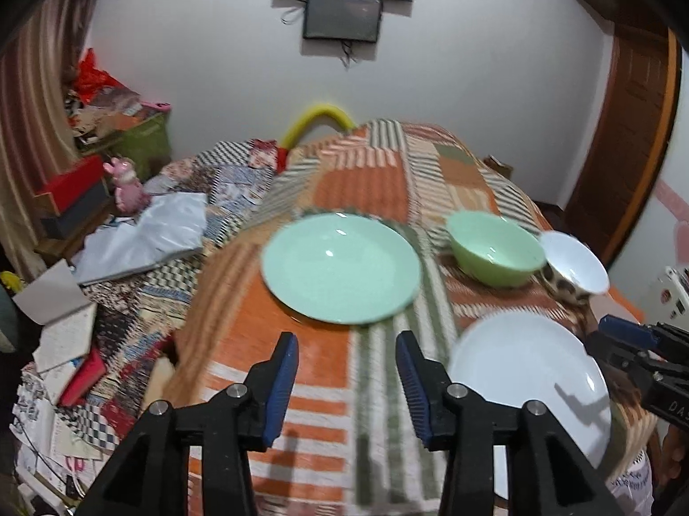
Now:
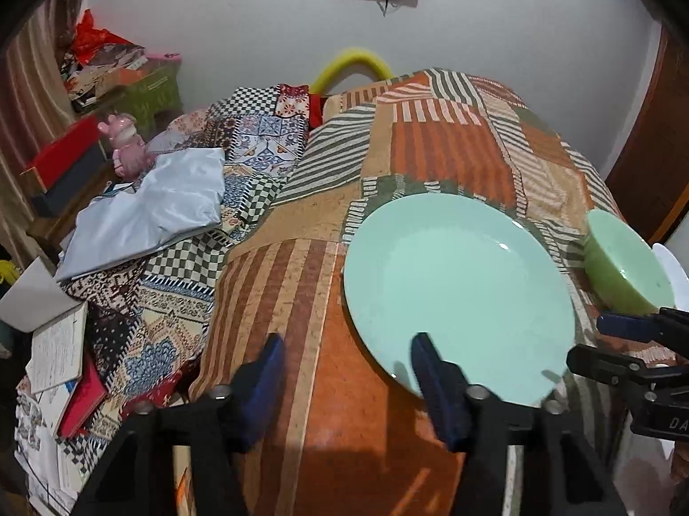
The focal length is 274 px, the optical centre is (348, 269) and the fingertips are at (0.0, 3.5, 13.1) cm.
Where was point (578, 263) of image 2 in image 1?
[449, 251]
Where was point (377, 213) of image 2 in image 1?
[294, 227]
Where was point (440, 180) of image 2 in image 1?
[347, 208]
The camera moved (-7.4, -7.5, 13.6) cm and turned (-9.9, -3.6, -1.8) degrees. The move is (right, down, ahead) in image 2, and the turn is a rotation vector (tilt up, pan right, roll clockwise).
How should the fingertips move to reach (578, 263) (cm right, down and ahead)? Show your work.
In image 1: (449, 251)
Lens distortion: too large to triangulate
Depth ≈ 21.1 cm
Right of the camera ≈ 24.0 cm
Down from the camera ≈ -0.7 cm
Offset = (right, down, depth) − fingertips = (24.0, -0.7, 21.1) − (0.0, 3.5, 13.1) = (24.0, -4.2, 8.0) cm
Would closing now pinch that exact spot? no
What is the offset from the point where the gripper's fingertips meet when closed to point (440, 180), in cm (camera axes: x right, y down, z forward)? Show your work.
In image 1: (347, 208)
Lens distortion: too large to triangulate
Depth ≈ 27.6 cm
Right of the camera ≈ 10.0 cm
Down from the camera ≈ -9.7 cm
Offset = (right, down, depth) − fingertips = (10.0, -9.7, 27.6) − (0.0, 3.5, 13.1) = (10.0, -13.2, 14.5) cm
Would closing now pinch that exact spot? no
